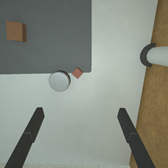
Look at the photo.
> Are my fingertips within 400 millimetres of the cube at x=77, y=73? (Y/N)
Y.
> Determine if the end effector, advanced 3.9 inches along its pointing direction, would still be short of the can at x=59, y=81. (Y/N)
Y.
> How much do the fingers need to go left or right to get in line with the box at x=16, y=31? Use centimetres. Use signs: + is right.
-23.3
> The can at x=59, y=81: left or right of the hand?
left
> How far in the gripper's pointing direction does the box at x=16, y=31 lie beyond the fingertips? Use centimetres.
30.0
